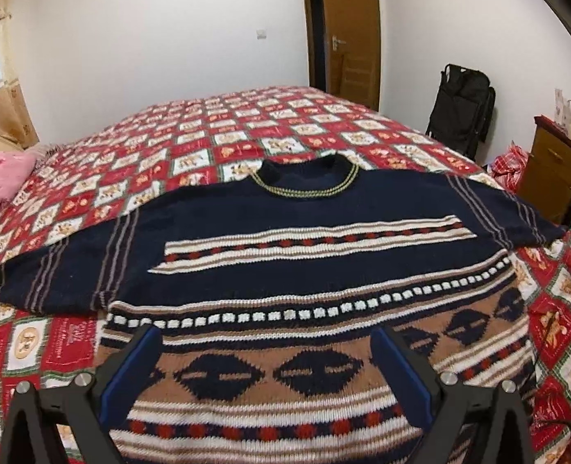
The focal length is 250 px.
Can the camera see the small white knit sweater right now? No.
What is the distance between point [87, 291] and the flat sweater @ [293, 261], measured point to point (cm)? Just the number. 24.6
